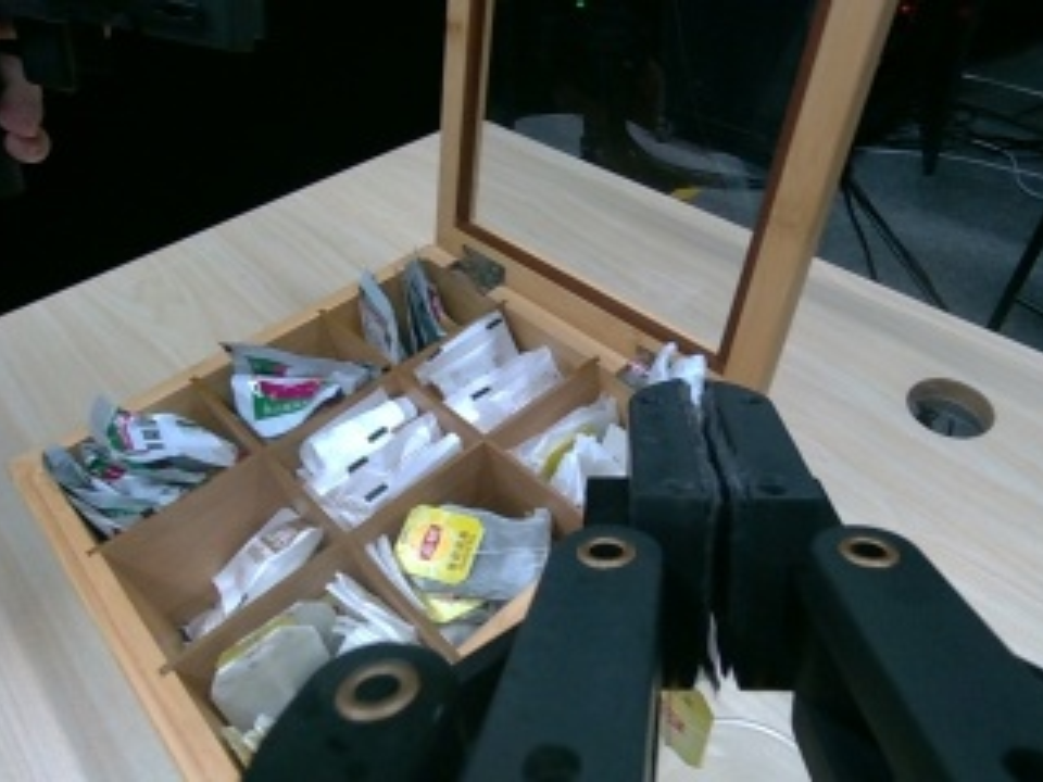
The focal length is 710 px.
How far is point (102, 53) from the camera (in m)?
0.31
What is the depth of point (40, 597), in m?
0.34
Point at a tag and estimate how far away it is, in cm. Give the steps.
Location: (438, 542)
Opposite edges: (402, 536), (475, 554)
Size in the image = √((475 − 402)² + (554 − 536)²) = 75 px
True size ≈ 3.1 cm
Distance from the camera = focal length × true size ÷ size in the image = 710 × 3.1 ÷ 75 = 29.3 cm
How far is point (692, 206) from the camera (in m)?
0.32
